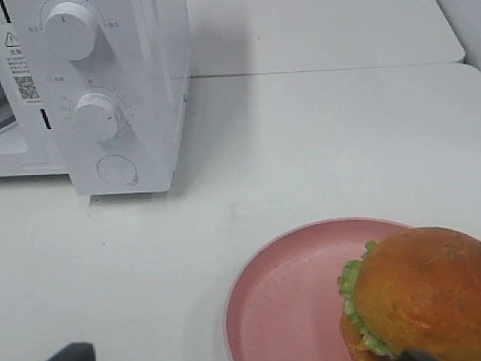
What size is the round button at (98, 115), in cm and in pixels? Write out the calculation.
Real size ≈ 3.5 cm
Endpoints: (83, 131), (112, 101)
Size in pixels = √((112 - 83)² + (131 - 101)²) = 42 px
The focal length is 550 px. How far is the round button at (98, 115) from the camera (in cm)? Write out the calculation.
Depth = focal length × real size / size in pixels = 550 × 3.5 / 42 = 45.8 cm
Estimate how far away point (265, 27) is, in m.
0.75
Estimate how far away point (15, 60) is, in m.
0.42
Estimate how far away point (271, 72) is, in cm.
67.2
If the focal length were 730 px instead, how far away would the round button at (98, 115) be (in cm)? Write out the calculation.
Depth = focal length × real size / size in pixels = 730 × 3.5 / 42 = 60.8 cm
